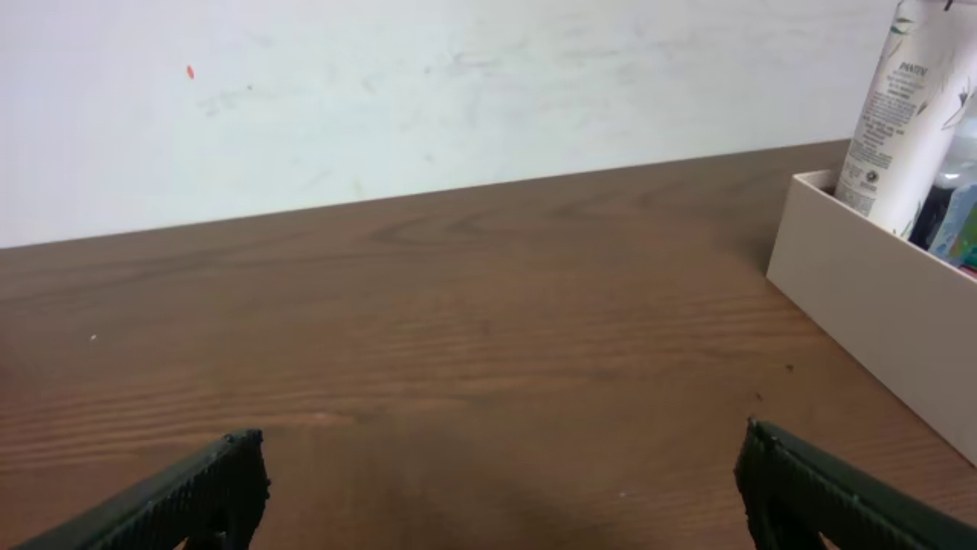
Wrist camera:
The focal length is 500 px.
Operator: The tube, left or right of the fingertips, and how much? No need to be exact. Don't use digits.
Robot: Two hundred forty-five millimetres right.
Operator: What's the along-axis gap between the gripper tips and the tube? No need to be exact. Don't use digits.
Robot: Two hundred twenty-eight millimetres.
